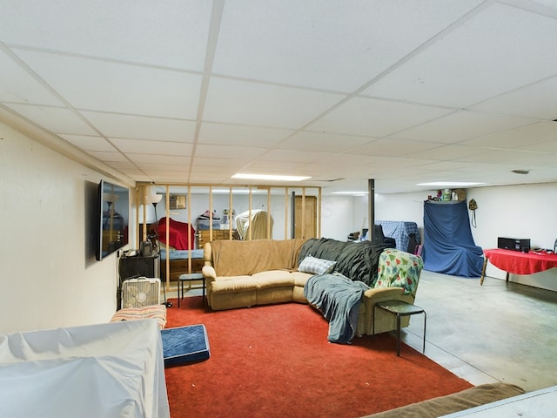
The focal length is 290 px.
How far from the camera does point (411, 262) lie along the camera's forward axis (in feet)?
11.6

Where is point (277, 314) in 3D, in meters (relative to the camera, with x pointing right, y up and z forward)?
(-0.02, -1.51, 4.08)

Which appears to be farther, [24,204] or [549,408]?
[24,204]

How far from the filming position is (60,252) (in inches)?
85.7

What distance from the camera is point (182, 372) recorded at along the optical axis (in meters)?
2.64

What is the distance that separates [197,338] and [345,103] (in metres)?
2.98

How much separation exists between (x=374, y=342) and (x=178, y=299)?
2846mm

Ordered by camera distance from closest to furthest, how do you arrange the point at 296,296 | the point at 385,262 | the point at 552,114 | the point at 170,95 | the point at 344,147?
1. the point at 170,95
2. the point at 552,114
3. the point at 344,147
4. the point at 385,262
5. the point at 296,296

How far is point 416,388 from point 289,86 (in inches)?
102

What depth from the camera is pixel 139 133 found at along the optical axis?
1.91 meters

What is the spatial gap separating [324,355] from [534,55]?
113 inches

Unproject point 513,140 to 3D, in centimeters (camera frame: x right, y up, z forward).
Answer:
(173, 50, 211)

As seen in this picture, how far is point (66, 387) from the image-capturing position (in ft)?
3.04

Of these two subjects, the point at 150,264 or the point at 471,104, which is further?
the point at 150,264

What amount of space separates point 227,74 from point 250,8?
0.37 meters

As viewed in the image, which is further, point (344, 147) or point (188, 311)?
point (188, 311)

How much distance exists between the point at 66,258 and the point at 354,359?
277 cm

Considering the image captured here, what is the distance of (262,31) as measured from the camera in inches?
32.0

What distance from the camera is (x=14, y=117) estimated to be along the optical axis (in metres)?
1.48

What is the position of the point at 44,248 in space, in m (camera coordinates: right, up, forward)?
(-1.57, -0.27, 1.93)

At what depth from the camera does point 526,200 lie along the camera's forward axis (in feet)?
18.8

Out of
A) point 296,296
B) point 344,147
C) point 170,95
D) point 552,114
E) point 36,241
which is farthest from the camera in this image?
point 296,296

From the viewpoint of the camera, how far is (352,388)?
2.40 m
